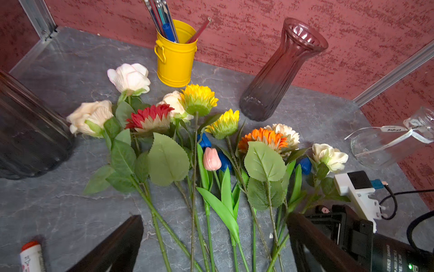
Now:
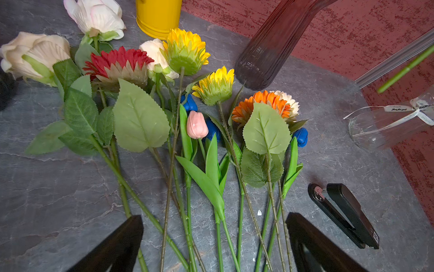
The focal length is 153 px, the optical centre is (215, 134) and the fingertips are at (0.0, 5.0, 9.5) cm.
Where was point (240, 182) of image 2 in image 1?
[250, 207]
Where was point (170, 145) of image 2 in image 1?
[189, 177]
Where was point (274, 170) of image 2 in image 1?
[276, 196]
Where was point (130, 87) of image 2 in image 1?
[161, 137]
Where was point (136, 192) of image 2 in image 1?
[165, 221]
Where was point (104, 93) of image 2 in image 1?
[138, 140]
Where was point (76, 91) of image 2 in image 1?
[119, 142]
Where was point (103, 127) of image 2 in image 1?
[141, 169]
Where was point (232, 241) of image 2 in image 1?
[248, 263]
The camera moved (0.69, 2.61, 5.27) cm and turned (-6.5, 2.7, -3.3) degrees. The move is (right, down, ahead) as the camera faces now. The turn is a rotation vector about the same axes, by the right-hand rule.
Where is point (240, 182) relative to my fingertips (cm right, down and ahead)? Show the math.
In image 1: (250, 207)
Lens distortion: small
With the camera's turn undone = (250, 207) rotated by (6.5, -2.7, 3.3) degrees = (238, 188)
Disparity in y = 188 − 182 = 6 px, too small to triangulate
Depth by eye ≈ 26.8 cm
Right of the camera ≈ 4.4 cm
Down from the camera ≈ 7.8 cm
Offset = (right, down, depth) − fingertips = (4.4, 7.8, 26.8) − (0.0, 5.0, 9.5) = (4.4, 2.8, 17.3) cm
Would the fingertips close on that exact spot? no
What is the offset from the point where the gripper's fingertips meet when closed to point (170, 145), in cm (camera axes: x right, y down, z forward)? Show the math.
In image 1: (189, 177)
Lens distortion: small, but non-square pixels can throw off triangulation
Depth by eye ≈ 23.9 cm
Right of the camera = (x − centre x) × depth / focal length = (170 − 215) × 23.9 / 153 = -7.0 cm
Down from the camera = (y − centre y) × depth / focal length = (145 − 134) × 23.9 / 153 = 1.7 cm
Offset = (right, down, depth) − fingertips = (-7.0, 1.7, 23.9) − (0.0, 5.0, 9.5) = (-7.0, -3.3, 14.4) cm
Would the fingertips close on that exact spot? no
